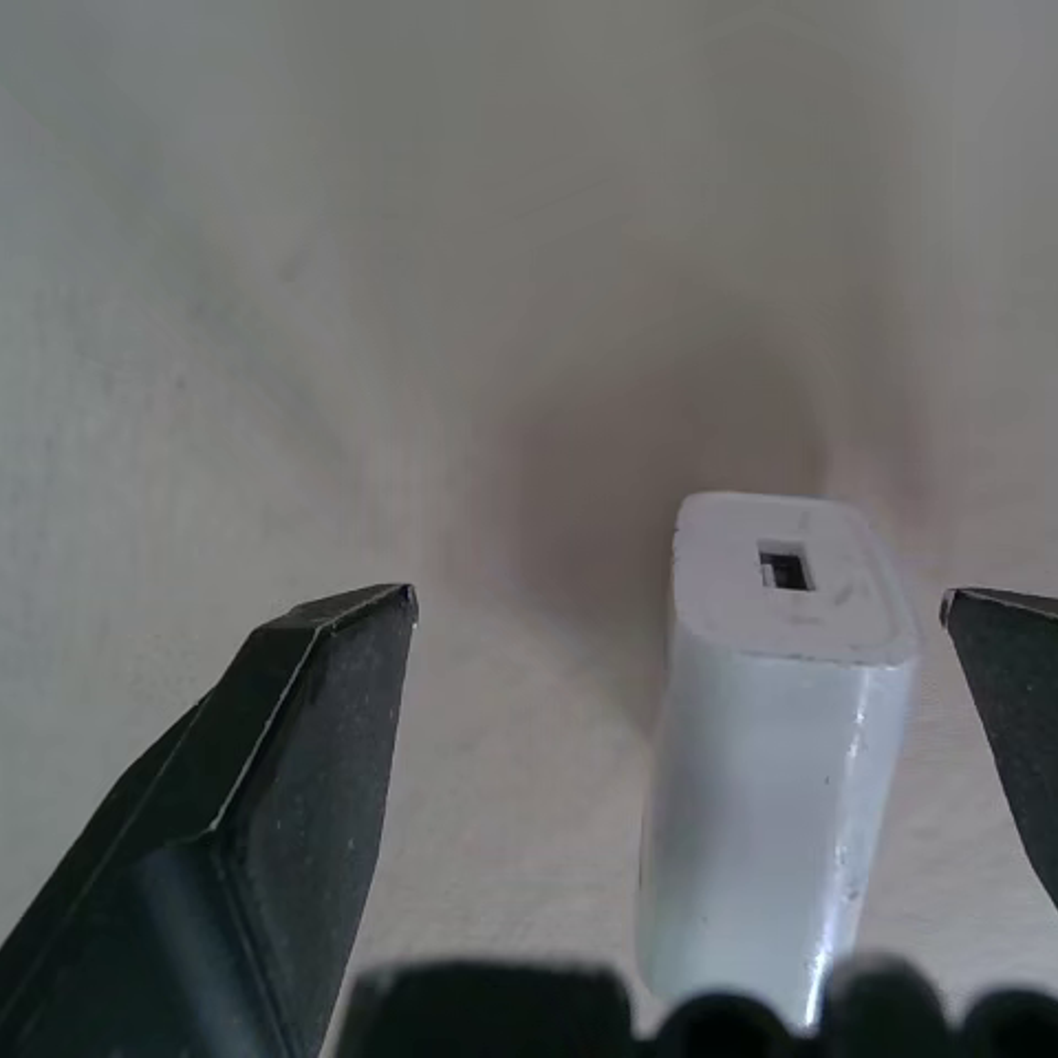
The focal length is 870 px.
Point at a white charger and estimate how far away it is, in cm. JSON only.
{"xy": [779, 728], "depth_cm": 7.8}
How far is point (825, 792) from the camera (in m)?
0.079
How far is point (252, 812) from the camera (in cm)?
6.0
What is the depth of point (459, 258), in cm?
10.5
